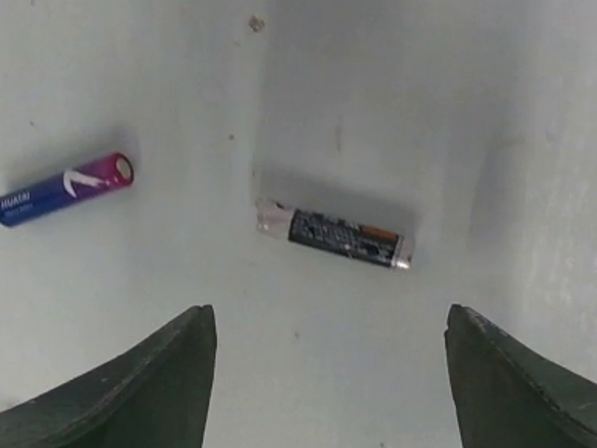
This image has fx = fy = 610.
Q: distance between the grey-silver battery seen at 335,234 and the point at 369,312 in centimeters? Just the number.

2.6

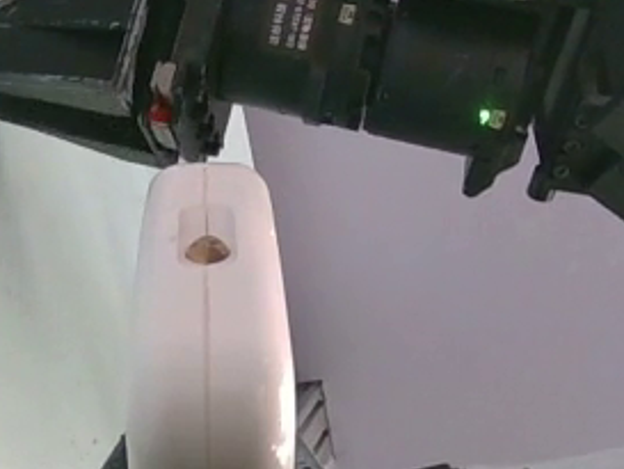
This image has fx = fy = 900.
Q: distance between the point at 622,314 and the slim white plastic remote control seen at 209,332 in centimeters? Just the number.

75.4

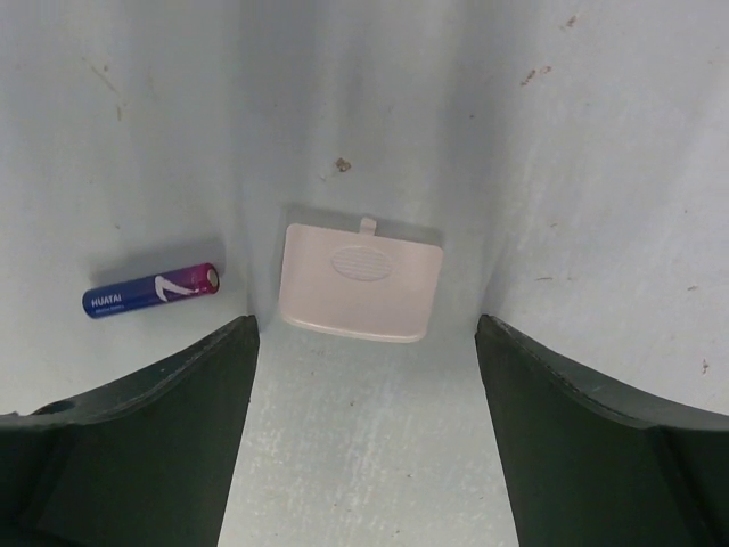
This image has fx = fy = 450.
Q: distance between the blue battery seen at 150,290 and the cover plate seen at 362,283 in centimeters? Just the number.

6.7

